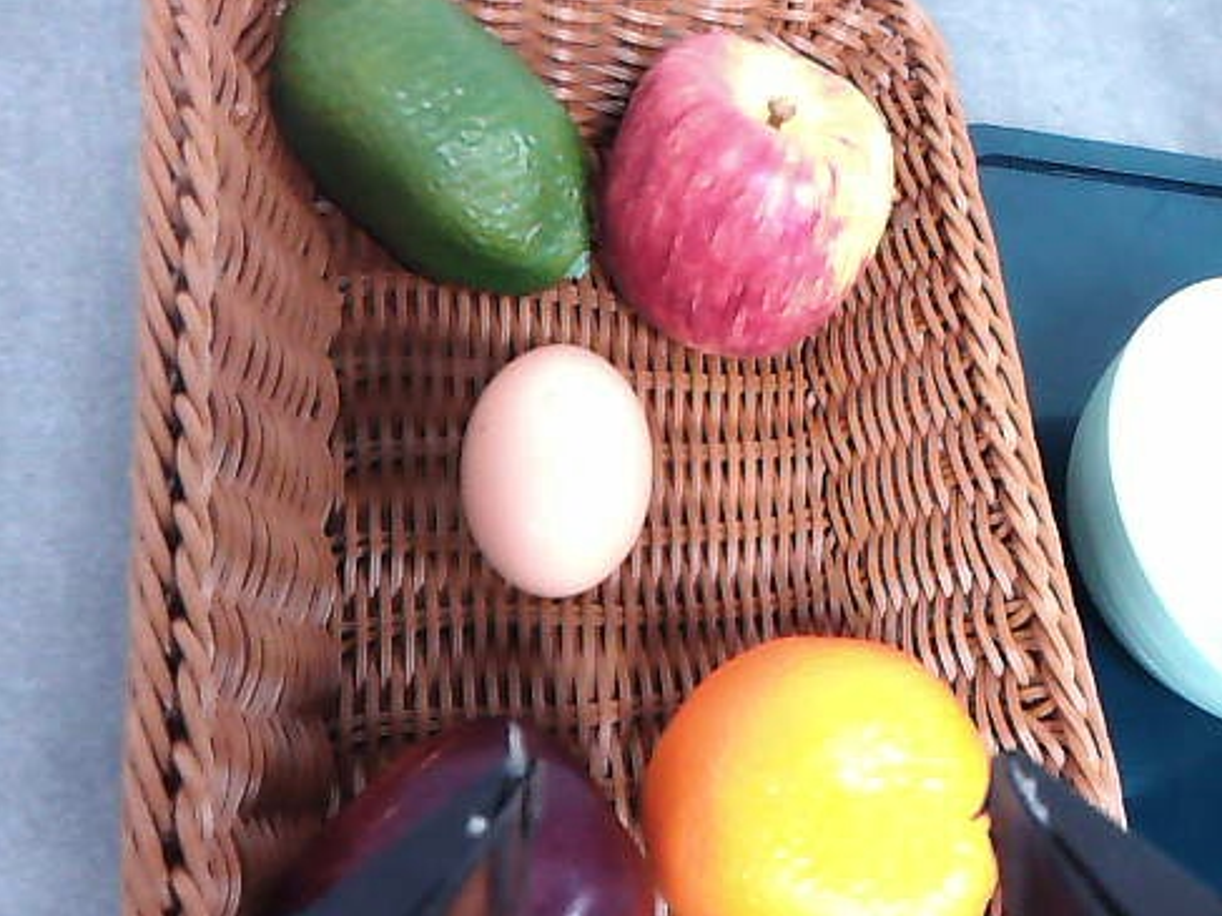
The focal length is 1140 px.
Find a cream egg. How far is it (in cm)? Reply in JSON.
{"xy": [560, 470], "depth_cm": 25.0}
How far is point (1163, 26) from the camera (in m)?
0.47
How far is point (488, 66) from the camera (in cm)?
26.0
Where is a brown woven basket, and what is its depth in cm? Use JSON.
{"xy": [244, 545], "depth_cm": 22.0}
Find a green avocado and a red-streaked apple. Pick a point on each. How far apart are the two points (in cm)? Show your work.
Green avocado: pixel (435, 134), depth ~ 25.4 cm
Red-streaked apple: pixel (743, 194), depth ~ 25.8 cm
Gap in the image plane ~ 6.9 cm
Depth gap = 25.8 - 25.4 = 0.4 cm
Distance = sqrt(gap in the image plane**2 + depth gap**2) = sqrt(6.9**2 + 0.4**2) = 6.9 cm
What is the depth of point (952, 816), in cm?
23.3
